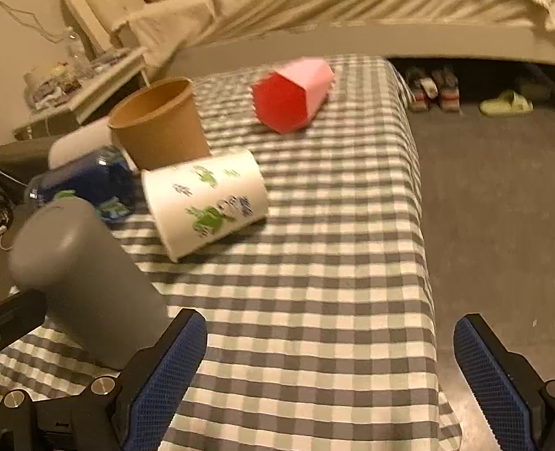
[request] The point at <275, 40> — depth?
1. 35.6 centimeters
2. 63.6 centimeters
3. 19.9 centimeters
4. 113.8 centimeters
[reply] 4
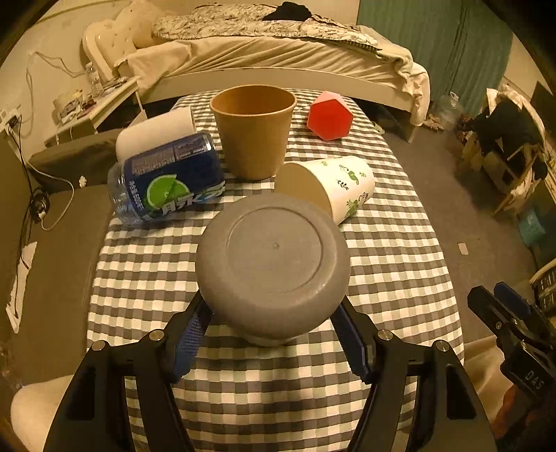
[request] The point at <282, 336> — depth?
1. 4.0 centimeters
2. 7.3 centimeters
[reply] 2
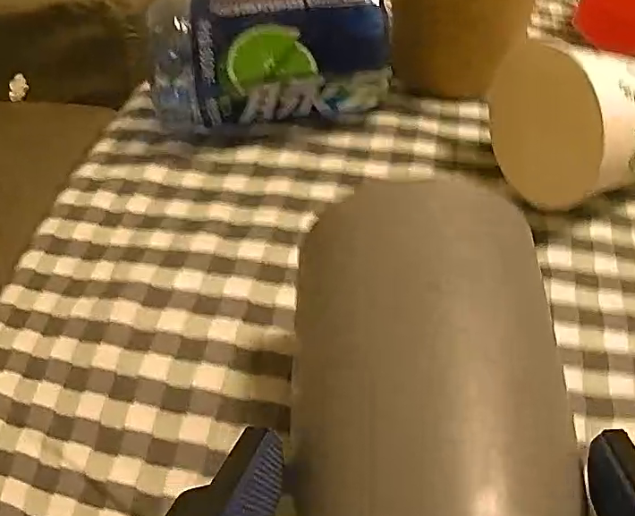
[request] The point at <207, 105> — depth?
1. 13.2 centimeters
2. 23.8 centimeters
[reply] 2
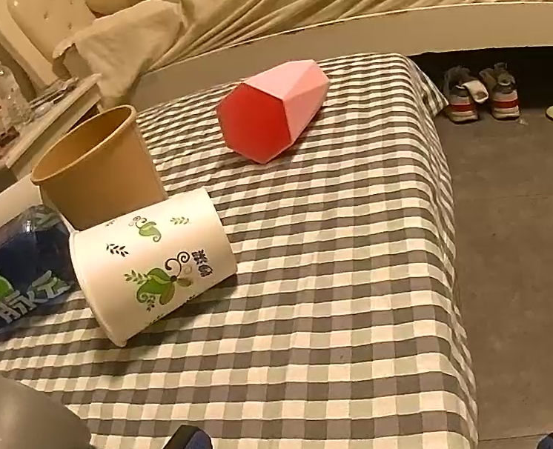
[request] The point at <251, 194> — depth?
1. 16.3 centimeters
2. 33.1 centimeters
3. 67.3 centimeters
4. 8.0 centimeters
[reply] 2
